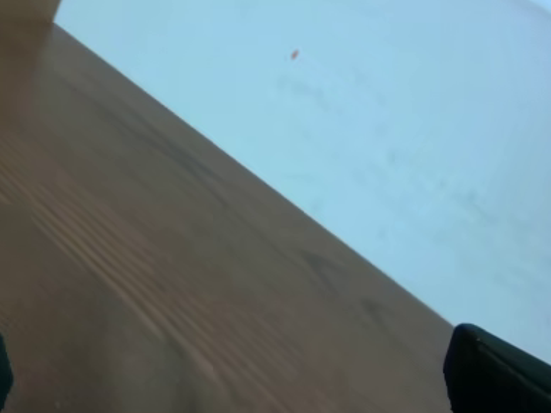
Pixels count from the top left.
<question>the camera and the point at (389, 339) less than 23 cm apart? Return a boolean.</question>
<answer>False</answer>
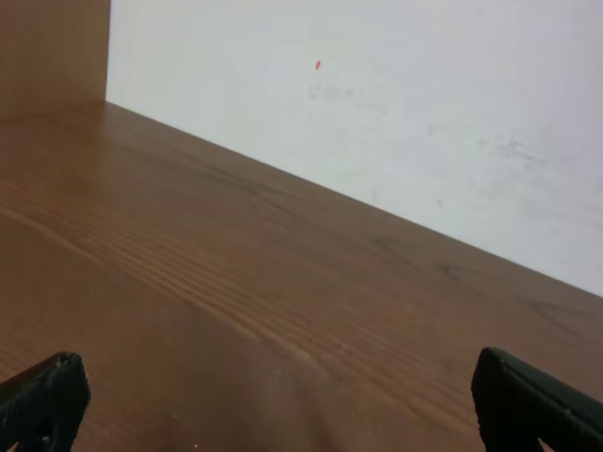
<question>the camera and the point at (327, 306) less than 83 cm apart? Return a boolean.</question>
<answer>True</answer>
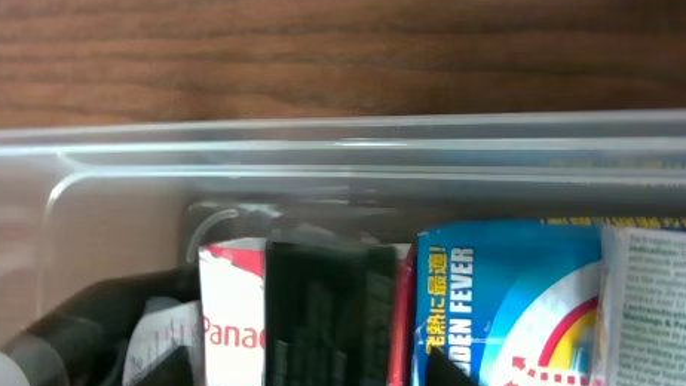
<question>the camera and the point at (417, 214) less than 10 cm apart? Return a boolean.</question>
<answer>False</answer>
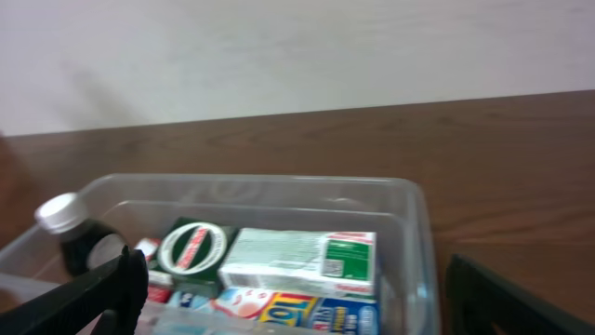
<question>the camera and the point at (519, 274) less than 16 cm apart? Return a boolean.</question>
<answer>False</answer>
